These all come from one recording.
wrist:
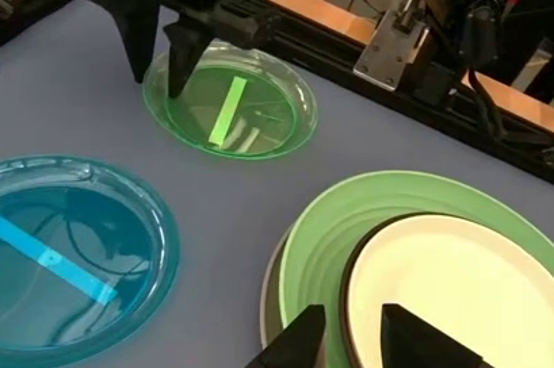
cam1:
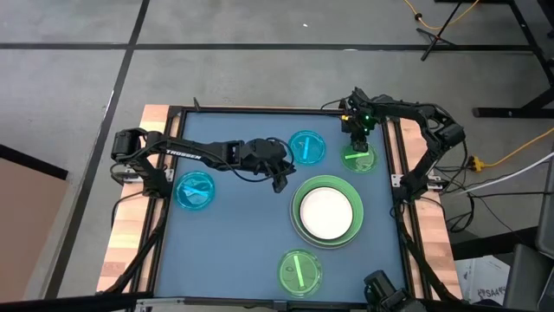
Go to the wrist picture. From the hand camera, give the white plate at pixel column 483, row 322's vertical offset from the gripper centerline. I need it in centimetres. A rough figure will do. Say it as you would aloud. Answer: ten centimetres down
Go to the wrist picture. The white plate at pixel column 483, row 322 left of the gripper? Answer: no
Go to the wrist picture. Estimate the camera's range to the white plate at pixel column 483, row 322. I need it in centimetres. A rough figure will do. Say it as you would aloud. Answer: thirty-one centimetres
